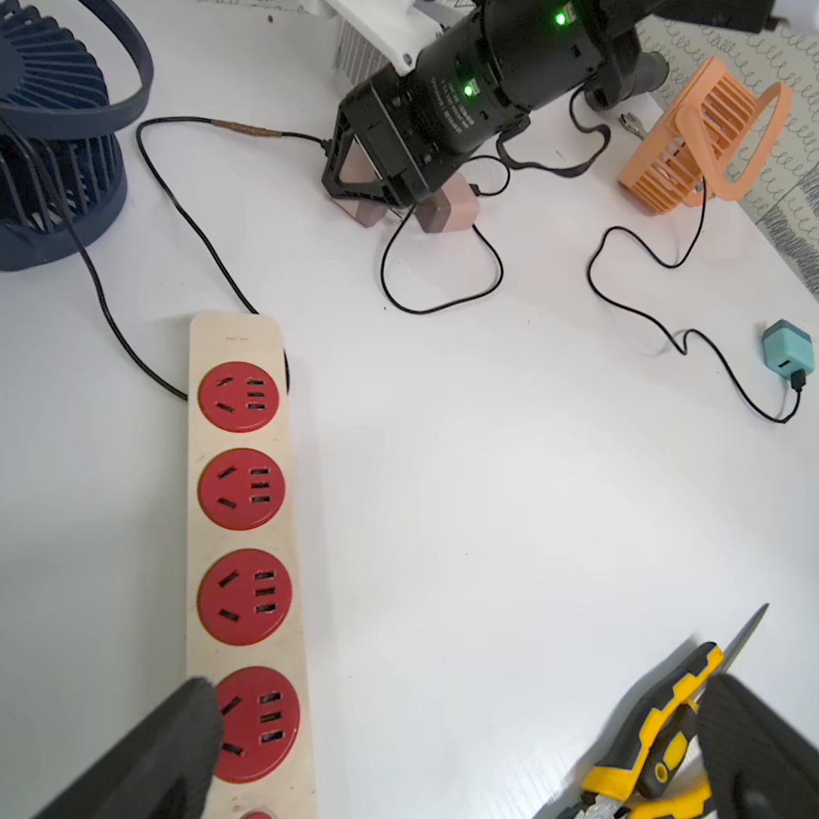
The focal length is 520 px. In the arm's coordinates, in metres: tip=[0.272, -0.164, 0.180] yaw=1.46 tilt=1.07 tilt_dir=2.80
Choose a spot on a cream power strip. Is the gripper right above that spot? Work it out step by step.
Cream power strip: pixel (239, 522)
Going straight down, the gripper lands at: (321, 734)
Gap right in the picture ~ -0.049 m
Gap up in the picture ~ 0.073 m
Picture right, in the arm's axes = (cos(yaw), sin(yaw)) = (cos(1.46), sin(1.46)) = (0.111, 0.994)
Picture up, in the arm's axes = (-sin(yaw), cos(yaw)) = (-0.994, 0.111)
Move = gap right * picture right + gap up * picture up = -0.049 * (0.111, 0.994) + 0.073 * (-0.994, 0.111) = (-0.078, -0.041) m
Goal = tip + move = (0.272, -0.164) + (-0.078, -0.041) = (0.194, -0.205) m
Distance to move = sqrt((-0.078)**2 + (-0.041)**2) = 0.088 m
Lined up (within 0.02 m)? 0.088 >= 0.02, so no
